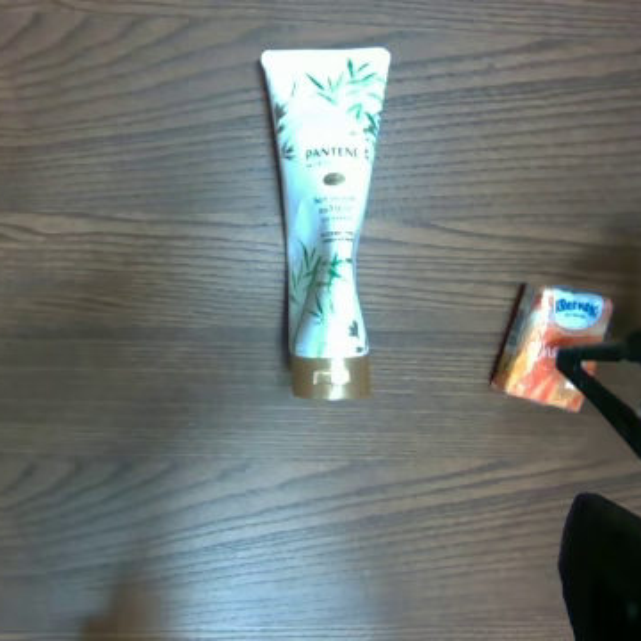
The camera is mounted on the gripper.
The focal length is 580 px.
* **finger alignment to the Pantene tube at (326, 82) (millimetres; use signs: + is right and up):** +48, +49
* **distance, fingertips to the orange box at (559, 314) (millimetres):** 340
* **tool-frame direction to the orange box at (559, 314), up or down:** down
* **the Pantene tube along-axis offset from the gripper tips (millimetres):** 301
